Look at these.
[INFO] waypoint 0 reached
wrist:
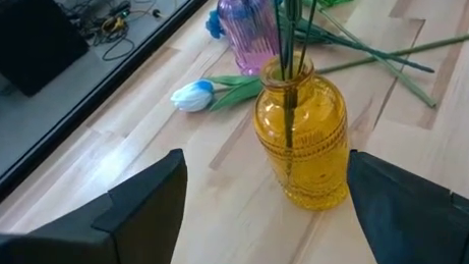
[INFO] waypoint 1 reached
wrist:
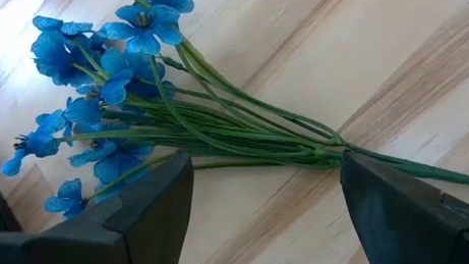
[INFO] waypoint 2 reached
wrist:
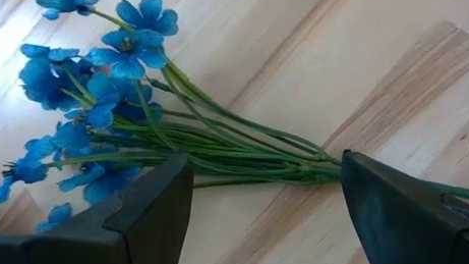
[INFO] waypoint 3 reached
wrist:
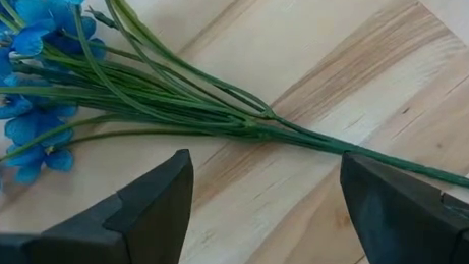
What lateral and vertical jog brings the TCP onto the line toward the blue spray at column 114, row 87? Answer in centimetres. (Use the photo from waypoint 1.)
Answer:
left by 7.3 cm, up by 0.7 cm
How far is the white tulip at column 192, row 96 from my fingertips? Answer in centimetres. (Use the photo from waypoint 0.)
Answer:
about 27.6 cm
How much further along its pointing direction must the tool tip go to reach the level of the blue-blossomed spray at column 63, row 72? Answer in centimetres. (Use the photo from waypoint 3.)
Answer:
about 7.2 cm
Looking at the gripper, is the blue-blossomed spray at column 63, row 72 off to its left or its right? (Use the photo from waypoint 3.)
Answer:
left
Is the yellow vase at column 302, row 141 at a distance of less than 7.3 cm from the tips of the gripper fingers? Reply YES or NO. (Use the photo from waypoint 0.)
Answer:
NO
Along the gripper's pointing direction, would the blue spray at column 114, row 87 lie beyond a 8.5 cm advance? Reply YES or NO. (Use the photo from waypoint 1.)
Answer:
NO
